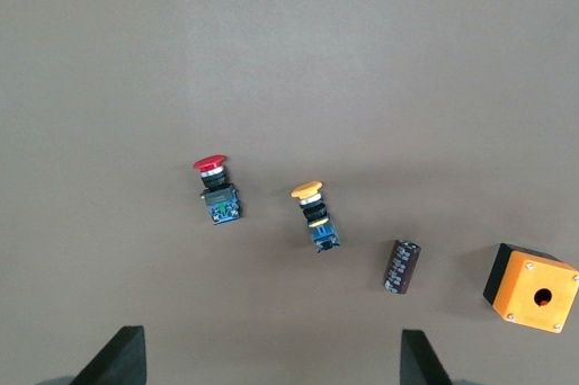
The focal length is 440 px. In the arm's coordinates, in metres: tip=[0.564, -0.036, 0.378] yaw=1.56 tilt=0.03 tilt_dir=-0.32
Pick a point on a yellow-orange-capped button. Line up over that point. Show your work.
Yellow-orange-capped button: pixel (315, 214)
Spot straight below the gripper: (297, 185)
Gap right in the image: about 0.022 m
Gap up in the image: about -0.031 m
Image right, in the arm's axes = (cos(yaw), sin(yaw)) = (cos(1.56), sin(1.56)) = (0.011, 1.000)
Image up, in the arm's axes = (-sin(yaw), cos(yaw)) = (-1.000, 0.011)
Move = gap right * image right + gap up * image up = 0.022 * (0.011, 1.000) + (-0.031) * (-1.000, 0.011) = (0.031, 0.022) m
Target = tip + move = (0.564, -0.036) + (0.031, 0.022) = (0.595, -0.014) m
Distance to move = sqrt(0.031^2 + 0.022^2) = 0.038 m
Lined up to begin with (within 0.02 m)? 0.038 >= 0.02, so no
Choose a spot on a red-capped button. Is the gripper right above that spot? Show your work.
Red-capped button: pixel (215, 191)
Spot straight below the gripper: (297, 185)
Gap right in the image: about -0.094 m
Gap up in the image: about -0.003 m
Image right, in the arm's axes = (cos(yaw), sin(yaw)) = (cos(1.56), sin(1.56)) = (0.011, 1.000)
Image up, in the arm's axes = (-sin(yaw), cos(yaw)) = (-1.000, 0.011)
Move = gap right * image right + gap up * image up = -0.094 * (0.011, 1.000) + (-0.003) * (-1.000, 0.011) = (0.002, -0.094) m
Target = tip + move = (0.564, -0.036) + (0.002, -0.094) = (0.566, -0.130) m
Distance to move = sqrt(0.002^2 + (-0.094)^2) = 0.094 m
Lined up (within 0.02 m)? 0.094 >= 0.02, so no
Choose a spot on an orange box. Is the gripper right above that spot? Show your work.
Orange box: pixel (533, 289)
Spot straight below the gripper: (297, 185)
Gap right in the image: about 0.269 m
Gap up in the image: about -0.114 m
Image right, in the arm's axes = (cos(yaw), sin(yaw)) = (cos(1.56), sin(1.56)) = (0.011, 1.000)
Image up, in the arm's axes = (-sin(yaw), cos(yaw)) = (-1.000, 0.011)
Move = gap right * image right + gap up * image up = 0.269 * (0.011, 1.000) + (-0.114) * (-1.000, 0.011) = (0.117, 0.268) m
Target = tip + move = (0.564, -0.036) + (0.117, 0.268) = (0.681, 0.232) m
Distance to move = sqrt(0.117^2 + 0.268^2) = 0.292 m
Lined up (within 0.02 m)? 0.292 >= 0.02, so no
